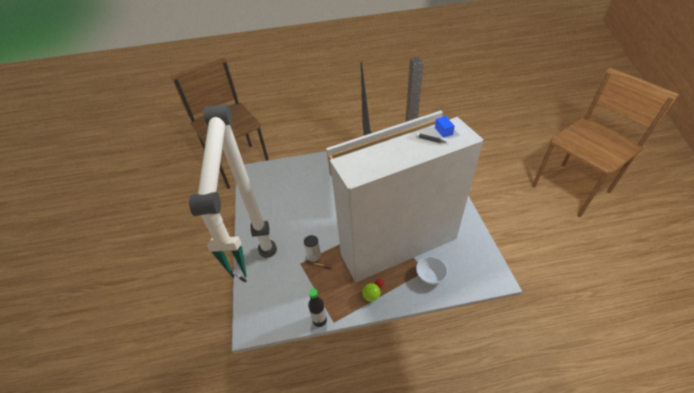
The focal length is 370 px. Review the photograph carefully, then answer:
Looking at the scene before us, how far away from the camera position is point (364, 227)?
1.381 meters

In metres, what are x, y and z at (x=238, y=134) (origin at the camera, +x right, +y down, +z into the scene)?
(-0.818, -0.466, 2.829)

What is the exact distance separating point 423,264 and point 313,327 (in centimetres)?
54.4

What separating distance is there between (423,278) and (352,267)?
0.314 meters

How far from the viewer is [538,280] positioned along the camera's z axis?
7.806 feet

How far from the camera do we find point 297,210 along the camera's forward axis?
1.933 m

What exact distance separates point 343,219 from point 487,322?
1.323 metres

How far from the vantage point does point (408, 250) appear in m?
1.643

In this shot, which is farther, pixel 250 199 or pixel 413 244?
pixel 413 244

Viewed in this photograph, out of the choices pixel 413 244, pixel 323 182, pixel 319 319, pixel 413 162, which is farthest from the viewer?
pixel 323 182

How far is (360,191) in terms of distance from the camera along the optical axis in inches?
48.53

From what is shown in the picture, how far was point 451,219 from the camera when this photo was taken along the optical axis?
161.1 cm

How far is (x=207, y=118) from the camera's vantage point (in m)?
1.175

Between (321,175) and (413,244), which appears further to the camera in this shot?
(321,175)

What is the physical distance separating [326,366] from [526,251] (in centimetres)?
150.7

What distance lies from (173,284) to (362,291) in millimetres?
1565

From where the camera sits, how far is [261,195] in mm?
2023

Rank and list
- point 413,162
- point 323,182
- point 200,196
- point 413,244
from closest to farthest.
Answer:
point 200,196 < point 413,162 < point 413,244 < point 323,182

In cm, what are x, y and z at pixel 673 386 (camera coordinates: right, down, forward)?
(168.0, 98.0, 193.1)

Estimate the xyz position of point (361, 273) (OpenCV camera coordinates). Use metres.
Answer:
(0.061, 0.331, 1.603)

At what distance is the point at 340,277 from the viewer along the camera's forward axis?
165.5 cm

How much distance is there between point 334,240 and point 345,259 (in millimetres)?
161
